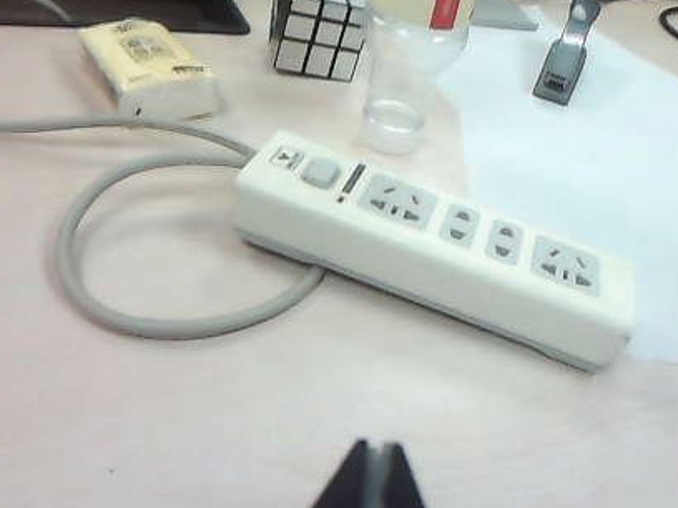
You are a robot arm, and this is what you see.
> How far away is the power strip @ [434, 244] from the hand's fingertips in centimeters?
25.1 cm
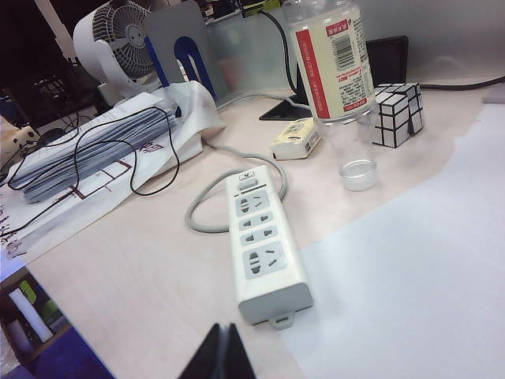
> How far away is the power strip from the hand's fingertips in centimeters?
21.7 cm
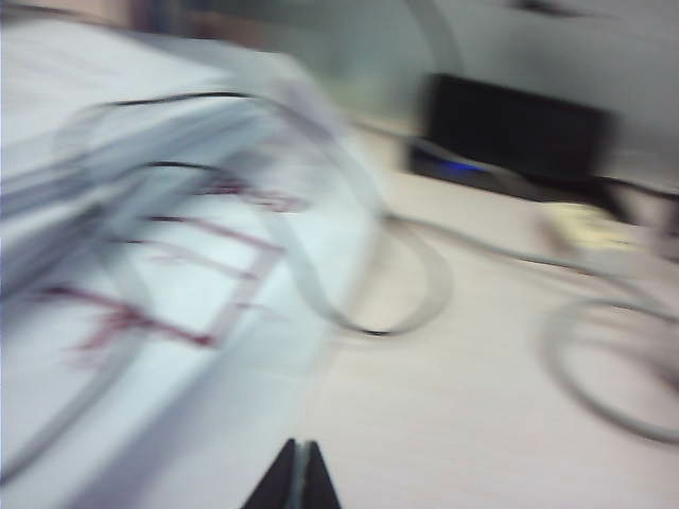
> How far away is the bagged papers @ [139, 212] from the hand's fingertips in centimeters?
25.0 cm
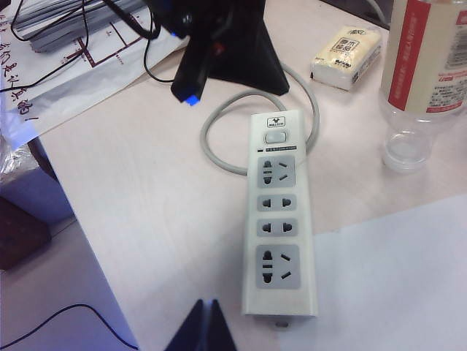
> How far away is the tissue packet from the hand's fingertips in centimeters?
37.5 cm
